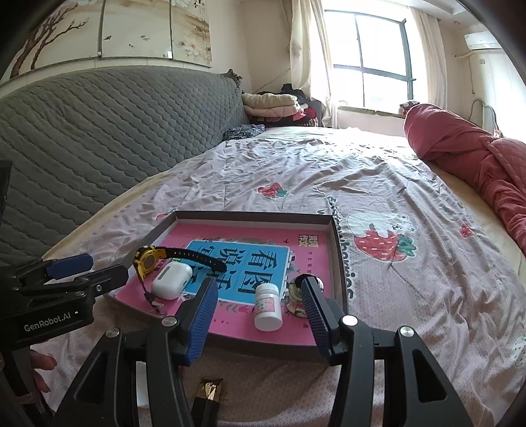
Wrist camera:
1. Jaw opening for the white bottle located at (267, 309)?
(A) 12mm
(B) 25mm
B
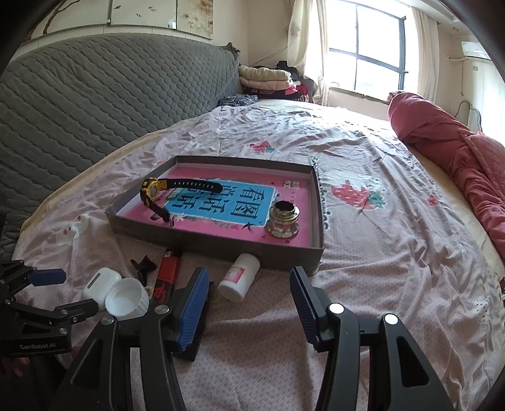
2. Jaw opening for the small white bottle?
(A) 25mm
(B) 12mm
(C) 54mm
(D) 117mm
A
